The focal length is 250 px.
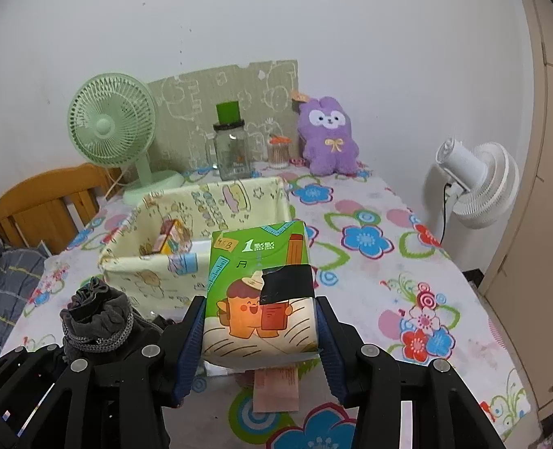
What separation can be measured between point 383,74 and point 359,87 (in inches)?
3.55

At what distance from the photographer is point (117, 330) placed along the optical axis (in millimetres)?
95

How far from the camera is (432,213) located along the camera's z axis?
2.752ft

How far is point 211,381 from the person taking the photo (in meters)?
0.194

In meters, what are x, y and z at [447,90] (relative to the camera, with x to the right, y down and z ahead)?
(0.567, -0.444, 0.591)

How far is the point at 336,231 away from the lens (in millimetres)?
380

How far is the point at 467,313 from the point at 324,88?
0.611 m

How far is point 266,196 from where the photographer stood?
33.3 cm

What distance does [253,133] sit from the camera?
657 millimetres

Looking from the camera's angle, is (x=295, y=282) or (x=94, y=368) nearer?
(x=94, y=368)

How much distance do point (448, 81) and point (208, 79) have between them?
0.745 metres

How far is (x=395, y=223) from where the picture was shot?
39.2cm

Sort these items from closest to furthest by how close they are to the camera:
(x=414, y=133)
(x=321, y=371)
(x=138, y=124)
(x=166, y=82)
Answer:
(x=321, y=371), (x=138, y=124), (x=166, y=82), (x=414, y=133)

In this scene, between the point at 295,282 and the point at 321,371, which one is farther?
the point at 321,371

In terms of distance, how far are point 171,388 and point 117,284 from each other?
0.206 meters

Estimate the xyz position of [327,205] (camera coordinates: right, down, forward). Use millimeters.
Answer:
(93, -35, 453)

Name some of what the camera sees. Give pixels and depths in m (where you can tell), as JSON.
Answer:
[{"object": "small colourful box", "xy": [168, 241], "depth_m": 0.294}, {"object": "white fan", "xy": [473, 184]}, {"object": "green tissue pack", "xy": [260, 286], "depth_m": 0.109}, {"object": "pink paper", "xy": [276, 389], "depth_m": 0.181}, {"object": "basket", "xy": [148, 274], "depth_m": 0.203}]

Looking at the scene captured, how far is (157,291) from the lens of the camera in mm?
219
